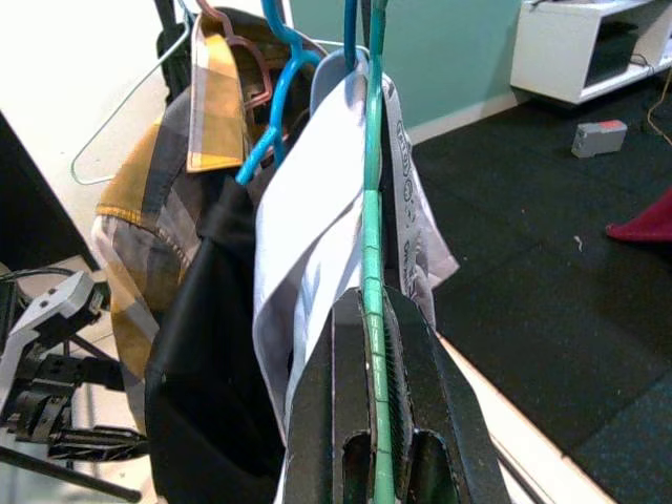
<question>In this image, is the spot at pixel 459,416 over 4 cm away from the camera?
A: No
B: Yes</question>
<answer>B: Yes</answer>
<question>What's the depth to the spot at pixel 547,434?
A: 45.2 cm
B: 81.7 cm</question>
<answer>B: 81.7 cm</answer>
<question>How far does the spot at pixel 301,294 sit from the spot at pixel 431,424?
A: 6.2 cm
B: 15.8 cm
C: 3.9 cm
D: 9.9 cm</question>
<answer>D: 9.9 cm</answer>
<question>dist the spot at pixel 171,129 to the spot at pixel 195,57?
A: 4.8 cm
B: 7.4 cm
C: 11.4 cm</question>
<answer>A: 4.8 cm</answer>
